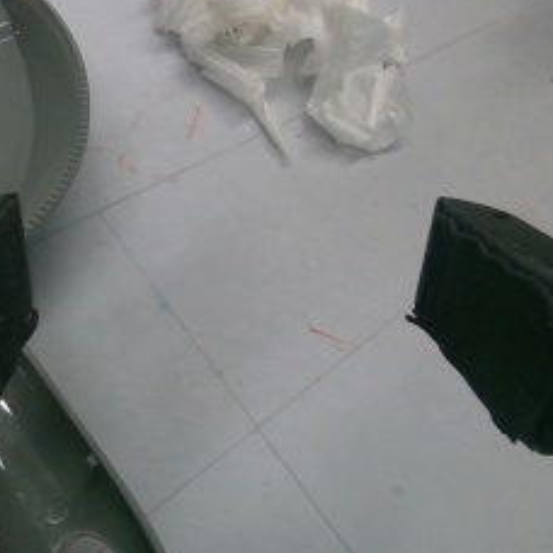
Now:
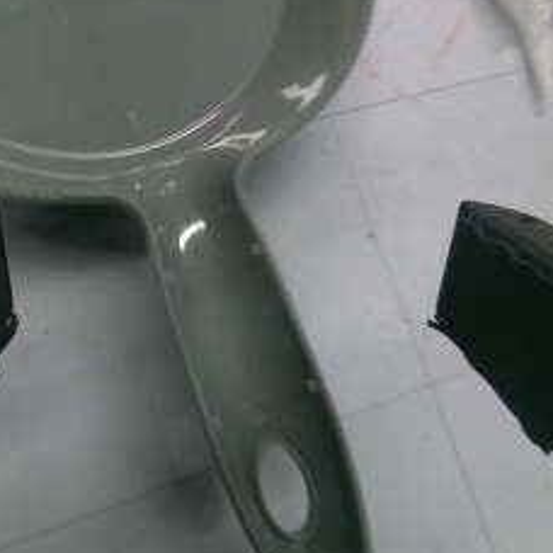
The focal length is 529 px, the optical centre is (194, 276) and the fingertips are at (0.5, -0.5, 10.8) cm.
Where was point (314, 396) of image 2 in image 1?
[100, 472]
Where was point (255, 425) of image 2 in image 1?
[55, 523]
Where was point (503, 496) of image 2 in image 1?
[361, 516]
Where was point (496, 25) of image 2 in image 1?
[228, 106]
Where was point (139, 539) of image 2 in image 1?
out of view
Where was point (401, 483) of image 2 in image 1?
[257, 538]
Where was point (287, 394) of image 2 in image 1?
[83, 480]
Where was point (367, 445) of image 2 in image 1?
[211, 509]
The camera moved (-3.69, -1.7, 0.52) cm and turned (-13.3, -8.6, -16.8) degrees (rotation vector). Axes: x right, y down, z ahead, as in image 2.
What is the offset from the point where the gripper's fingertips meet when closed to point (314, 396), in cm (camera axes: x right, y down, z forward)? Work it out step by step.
Match in image 1: (100, 472)
Lens distortion: small
Corrected for the turn = (100, 472) rotated by (13.3, 8.6, 16.8) degrees = (151, 319)
Parallax in x = 151 - 314 = -163 px
Pixels from centre = 151 - 194 = -43 px
Depth = (focal length * move right - pixels from centre * move ahead) / parallax = (529 * (-3.69) - (-43) * 0.52) / (-163) = (-1952.01 - (-22.36)) / (-163) = -1929.65 / (-163) = 11.8 cm
Right of the camera = (x - centre x) * depth / focal length = (314 - 194) * 11.8 / 529 = 2.7 cm
Down from the camera = (y - centre y) * depth / focal length = (396 - 276) * 11.8 / 529 = 2.7 cm
From the fingertips = (right, down, depth) - fingertips = (2.7, 2.7, 11.8) - (0.5, -0.5, 10.8) = (2.2, 3.2, 1.0) cm
Is that point where the fingertips would close? no
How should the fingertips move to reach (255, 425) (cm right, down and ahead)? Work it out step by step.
Match in image 1: (55, 523)
Lens distortion: small
Corrected for the turn = (55, 523) rotated by (13.3, 8.6, 16.8) degrees = (101, 348)
Parallax in x = 101 - 255 = -154 px
Pixels from centre = 101 - 194 = -93 px
Depth = (focal length * move right - pixels from centre * move ahead) / parallax = (529 * (-3.69) - (-93) * 0.52) / (-154) = (-1952.01 - (-48.36)) / (-154) = -1903.65 / (-154) = 12.4 cm
Right of the camera = (x - centre x) * depth / focal length = (255 - 194) * 12.4 / 529 = 1.4 cm
Down from the camera = (y - centre y) * depth / focal length = (425 - 276) * 12.4 / 529 = 3.5 cm
From the fingertips = (right, down, depth) - fingertips = (1.4, 3.5, 12.4) - (0.5, -0.5, 10.8) = (0.9, 4.0, 1.6) cm
Is that point where the fingertips would close? no
